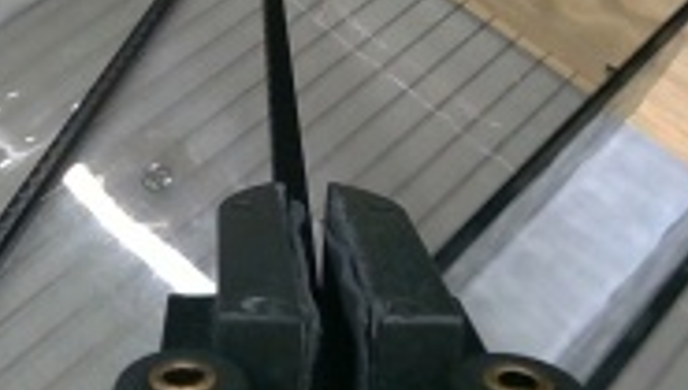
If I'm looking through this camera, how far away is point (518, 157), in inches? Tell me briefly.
The camera is separated from point (518, 157) by 9.3 in.
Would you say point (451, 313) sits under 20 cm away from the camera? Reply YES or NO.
YES
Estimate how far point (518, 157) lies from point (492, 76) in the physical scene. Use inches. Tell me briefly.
Point (492, 76) and point (518, 157) sit about 1.1 in from each other.
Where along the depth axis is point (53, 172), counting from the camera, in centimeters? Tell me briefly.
Looking through the camera, point (53, 172) is about 20.7 cm away.
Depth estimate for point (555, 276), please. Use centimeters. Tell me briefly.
Relative to the camera, point (555, 276) sits at a depth of 21.7 cm.
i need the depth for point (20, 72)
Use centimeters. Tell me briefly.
Point (20, 72) is at a depth of 22.1 cm.
